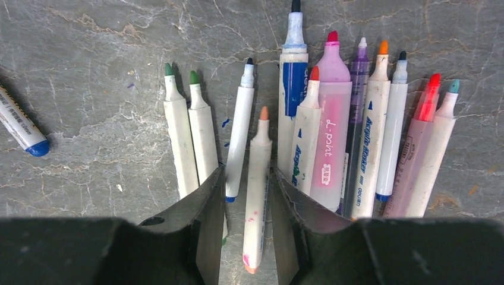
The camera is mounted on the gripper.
Operator: which way to nudge the arm for the white pen at column 175, row 104, left or right
Robot: Left
Operator: Can you see if the blue cap at column 39, row 149 is left of the fingertips? (Y/N)
Robot: Y
Operator: Is the white pen at column 175, row 104 still farther away than 1.4 cm along the line the tool tip is pointing? (Y/N)
Robot: Y
Operator: Along the direction of approach, how far does the blue cap at column 39, row 149 lie ahead of the tips in centimetres?
Robot: Around 1.1 cm
